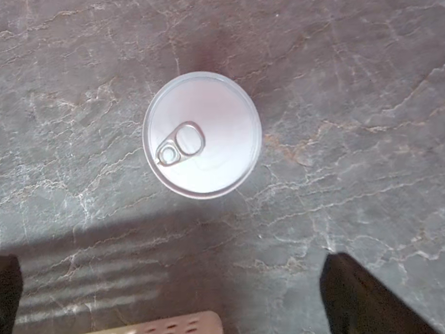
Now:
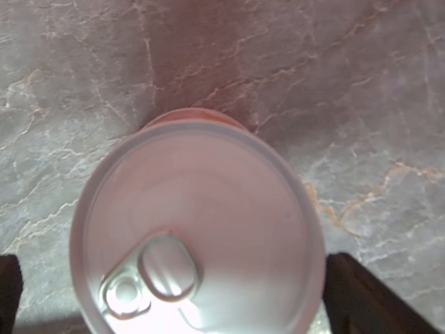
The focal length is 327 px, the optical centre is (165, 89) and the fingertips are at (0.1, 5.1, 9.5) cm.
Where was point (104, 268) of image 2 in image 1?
[158, 142]
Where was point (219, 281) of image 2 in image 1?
[213, 142]
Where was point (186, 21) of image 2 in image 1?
[198, 48]
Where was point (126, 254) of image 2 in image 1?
[168, 135]
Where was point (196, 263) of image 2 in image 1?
[202, 137]
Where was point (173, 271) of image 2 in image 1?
[191, 141]
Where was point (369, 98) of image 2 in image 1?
[304, 85]
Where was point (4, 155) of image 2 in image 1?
[94, 125]
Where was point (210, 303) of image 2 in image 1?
[209, 156]
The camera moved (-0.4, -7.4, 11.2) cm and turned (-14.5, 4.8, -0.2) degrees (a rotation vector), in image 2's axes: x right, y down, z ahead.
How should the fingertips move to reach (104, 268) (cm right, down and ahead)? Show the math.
Match in image 1: (158, 142)
Lens distortion: small
With the camera's turn undone = (158, 142) rotated by (14.5, -4.8, 0.2) degrees = (130, 59)
Disparity in y = 59 − 268 = -209 px
Pixels from centre = 59 − 89 = -30 px
Depth = (focal length × move down − pixels from centre × move ahead) ÷ disparity = (327 × (-7.4) − (-30) × 11.2) ÷ (-209) = (-2419.8 − (-336)) ÷ (-209) = -2083.8 ÷ (-209) = 10.0 cm
Right of the camera ≈ -1.9 cm
Down from the camera ≈ 5.1 cm
From the fingertips = (right, down, depth) − fingertips = (-1.9, 5.1, 10.0) − (0.1, 5.1, 9.5) = (-2.0, 0.0, 0.5) cm
Between the fingers? yes
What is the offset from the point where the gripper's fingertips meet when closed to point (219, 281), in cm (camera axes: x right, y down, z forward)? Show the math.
Match in image 1: (213, 142)
Lens distortion: small
With the camera's turn undone = (213, 142) rotated by (14.5, -4.8, 0.2) degrees = (185, 59)
Disparity in y = 59 − 281 = -222 px
Pixels from centre = 59 − 89 = -30 px
Depth = (focal length × move down − pixels from centre × move ahead) ÷ disparity = (327 × (-7.4) − (-30) × 11.2) ÷ (-222) = (-2419.8 − (-336)) ÷ (-222) = -2083.8 ÷ (-222) = 9.4 cm
Right of the camera ≈ 1.6 cm
Down from the camera ≈ 5.1 cm
From the fingertips = (right, down, depth) − fingertips = (1.6, 5.1, 9.4) − (0.1, 5.1, 9.5) = (1.5, 0.0, -0.1) cm
Between the fingers? yes
